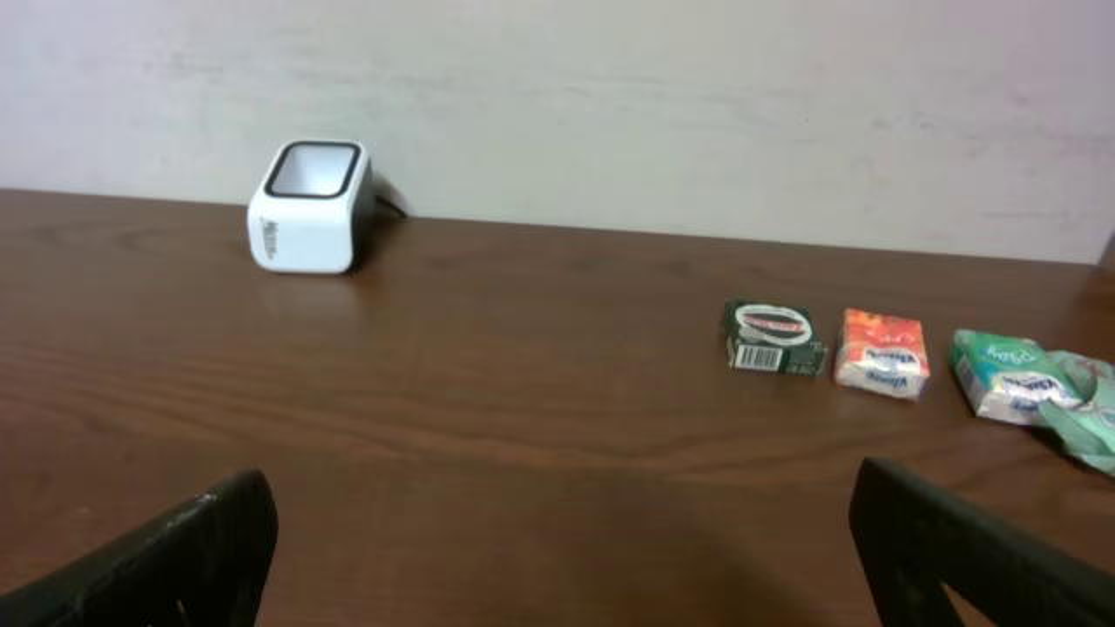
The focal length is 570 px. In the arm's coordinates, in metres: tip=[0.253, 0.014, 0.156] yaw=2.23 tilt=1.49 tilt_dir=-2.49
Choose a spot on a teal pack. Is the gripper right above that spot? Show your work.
Teal pack: at (1002, 373)
Spot straight below the gripper: below the image
Offset right in the image ≈ 0.300 m
Offset up in the image ≈ 0.238 m
Image right, in the arm's axes = (cos(yaw), sin(yaw)) = (cos(2.23), sin(2.23)) = (-0.612, 0.790)
Image up, in the arm's axes = (-sin(yaw), cos(yaw)) = (-0.790, -0.612)
Move = offset right * image right + offset up * image up = 0.300 * (-0.612, 0.790) + 0.238 * (-0.790, -0.612) = (-0.372, 0.091) m
Goal = tip + move = (0.253, 0.014) + (-0.372, 0.091) = (-0.119, 0.105) m
Length of the move = sqrt((-0.372)^2 + 0.091^2) = 0.383 m
Lined up (within 0.02 m)? 0.383 >= 0.02, so no
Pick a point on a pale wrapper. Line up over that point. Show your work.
Pale wrapper: at (1089, 418)
Spot straight below the gripper: below the image
Offset right in the image ≈ 0.333 m
Offset up in the image ≈ 0.204 m
Image right, in the arm's axes = (cos(yaw), sin(yaw)) = (cos(2.23), sin(2.23)) = (-0.612, 0.790)
Image up, in the arm's axes = (-sin(yaw), cos(yaw)) = (-0.790, -0.612)
Move = offset right * image right + offset up * image up = 0.333 * (-0.612, 0.790) + 0.204 * (-0.790, -0.612) = (-0.365, 0.138) m
Goal = tip + move = (0.253, 0.014) + (-0.365, 0.138) = (-0.112, 0.152) m
Length of the move = sqrt((-0.365)^2 + 0.138^2) = 0.390 m
Lined up before the move (within 0.02 m)? 0.390 >= 0.02, so no
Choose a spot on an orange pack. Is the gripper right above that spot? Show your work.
Orange pack: at (880, 354)
Spot straight below the gripper: below the image
Offset right in the image ≈ 0.232 m
Offset up in the image ≈ 0.264 m
Image right, in the arm's axes = (cos(yaw), sin(yaw)) = (cos(2.23), sin(2.23)) = (-0.612, 0.790)
Image up, in the arm's axes = (-sin(yaw), cos(yaw)) = (-0.790, -0.612)
Move = offset right * image right + offset up * image up = 0.232 * (-0.612, 0.790) + 0.264 * (-0.790, -0.612) = (-0.351, 0.022) m
Goal = tip + move = (0.253, 0.014) + (-0.351, 0.022) = (-0.098, 0.036) m
Length of the move = sqrt((-0.351)^2 + 0.022^2) = 0.352 m
Lined up (within 0.02 m)? 0.352 >= 0.02, so no
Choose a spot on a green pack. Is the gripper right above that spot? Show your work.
Green pack: at (776, 340)
Spot straight below the gripper: below the image
Offset right in the image ≈ 0.161 m
Offset up in the image ≈ 0.273 m
Image right, in the arm's axes = (cos(yaw), sin(yaw)) = (cos(2.23), sin(2.23)) = (-0.612, 0.790)
Image up, in the arm's axes = (-sin(yaw), cos(yaw)) = (-0.790, -0.612)
Move = offset right * image right + offset up * image up = 0.161 * (-0.612, 0.790) + 0.273 * (-0.790, -0.612) = (-0.314, -0.040) m
Goal = tip + move = (0.253, 0.014) + (-0.314, -0.040) = (-0.061, -0.026) m
Length of the move = sqrt((-0.314)^2 + (-0.040)^2) = 0.317 m
Lined up (within 0.02 m)? 0.317 >= 0.02, so no
